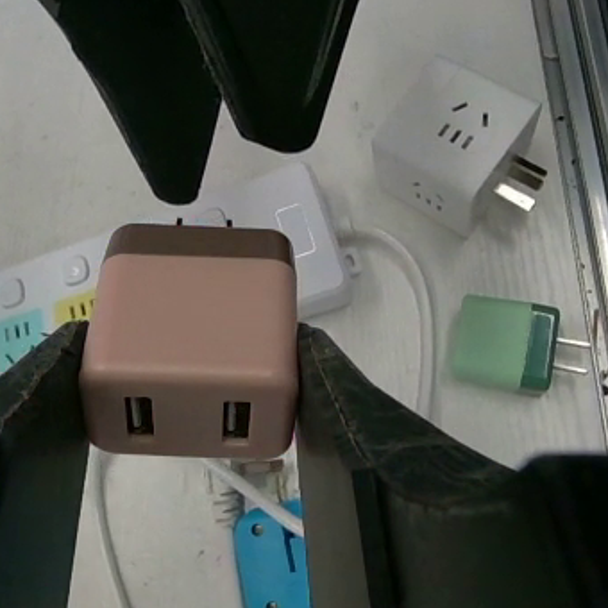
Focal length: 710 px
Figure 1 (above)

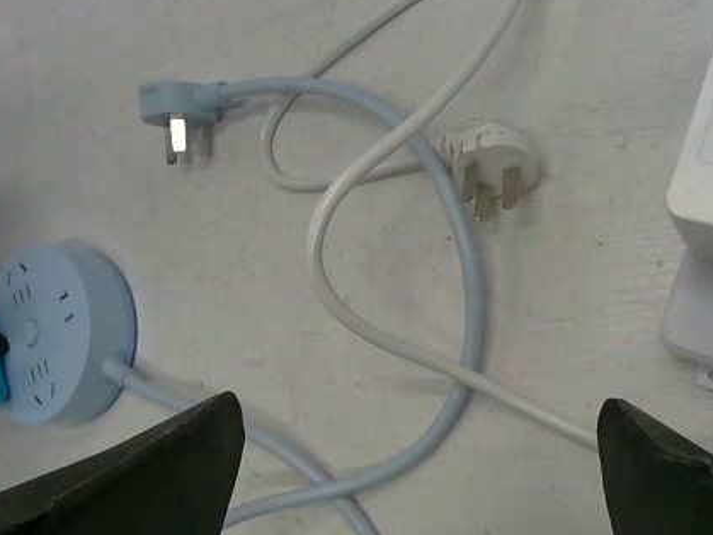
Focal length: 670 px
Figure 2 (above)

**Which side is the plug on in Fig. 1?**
Left.

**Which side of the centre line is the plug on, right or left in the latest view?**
Right.

